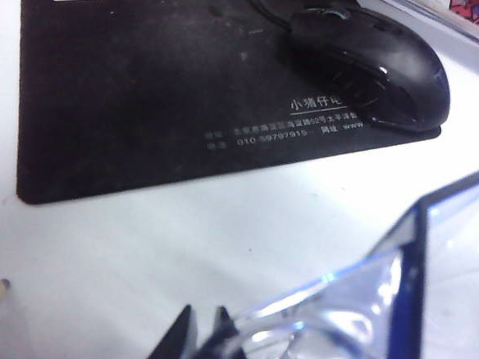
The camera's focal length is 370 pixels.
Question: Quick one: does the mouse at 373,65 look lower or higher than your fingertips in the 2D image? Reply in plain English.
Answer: The mouse at 373,65 is higher in the 2D image.

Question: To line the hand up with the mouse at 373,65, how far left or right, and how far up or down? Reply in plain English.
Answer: Translate 0.086 m right and 0.023 m up.

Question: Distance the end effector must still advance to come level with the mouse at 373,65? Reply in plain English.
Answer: That'd be 0.160 m.

